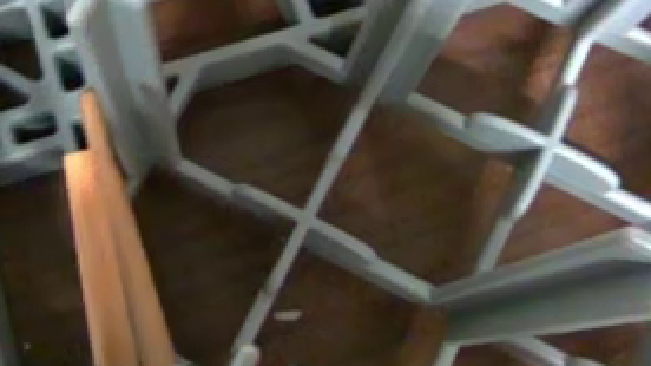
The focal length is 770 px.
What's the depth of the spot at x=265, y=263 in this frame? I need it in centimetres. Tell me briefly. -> Seen from the camera, the spot at x=265, y=263 lies at a depth of 17.9 centimetres.
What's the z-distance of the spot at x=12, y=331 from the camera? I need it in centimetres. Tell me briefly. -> Along the camera's viewing axis, the spot at x=12, y=331 is 16.3 centimetres out.
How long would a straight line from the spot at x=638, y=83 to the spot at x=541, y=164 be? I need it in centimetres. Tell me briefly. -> The distance from the spot at x=638, y=83 to the spot at x=541, y=164 is 5.2 centimetres.
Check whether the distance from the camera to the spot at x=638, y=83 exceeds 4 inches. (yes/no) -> yes
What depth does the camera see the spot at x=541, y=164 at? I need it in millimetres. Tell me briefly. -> The depth of the spot at x=541, y=164 is 166 millimetres.
